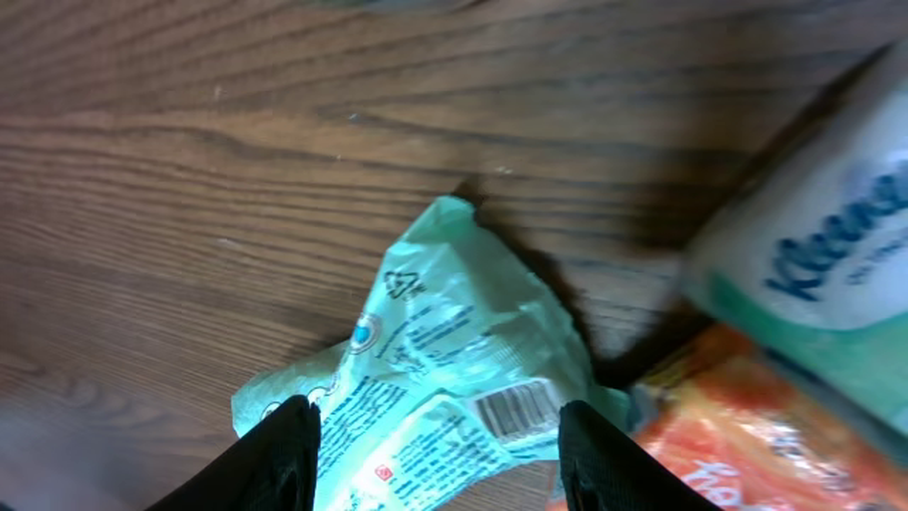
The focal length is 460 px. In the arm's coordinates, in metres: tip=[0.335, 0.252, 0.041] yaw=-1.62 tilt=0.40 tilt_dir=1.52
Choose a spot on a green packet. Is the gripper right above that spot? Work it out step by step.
Green packet: at (443, 389)
Spot straight below the gripper: (490, 351)
Offset right in the picture: about -0.013 m
Offset up in the picture: about -0.017 m
Picture right, in the arm's axes = (cos(yaw), sin(yaw)) = (cos(-1.62), sin(-1.62)) = (-0.049, -0.999)
Picture up, in the arm's axes = (-sin(yaw), cos(yaw)) = (0.999, -0.049)
Move = offset right * picture right + offset up * picture up = -0.013 * (-0.049, -0.999) + (-0.017) * (0.999, -0.049) = (-0.016, 0.014) m
New position = tip + move = (0.335, 0.252) + (-0.016, 0.014) = (0.319, 0.266) m
Distance to move = sqrt((-0.016)^2 + 0.014^2) = 0.021 m
Lined up (within 0.02 m)? 0.021 >= 0.02, so no
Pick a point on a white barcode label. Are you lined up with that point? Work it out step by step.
White barcode label: at (515, 410)
Spot straight below the gripper: (490, 351)
Offset right in the picture: about 0.007 m
Offset up in the picture: about -0.017 m
Picture right, in the arm's axes = (cos(yaw), sin(yaw)) = (cos(-1.62), sin(-1.62)) = (-0.049, -0.999)
Picture up, in the arm's axes = (-sin(yaw), cos(yaw)) = (0.999, -0.049)
Move = offset right * picture right + offset up * picture up = 0.007 * (-0.049, -0.999) + (-0.017) * (0.999, -0.049) = (-0.017, -0.006) m
New position = tip + move = (0.335, 0.252) + (-0.017, -0.006) = (0.318, 0.246) m
Distance to move = sqrt((-0.017)^2 + (-0.006)^2) = 0.018 m
Lined up (within 0.02 m)? 0.018 < 0.02, so yes
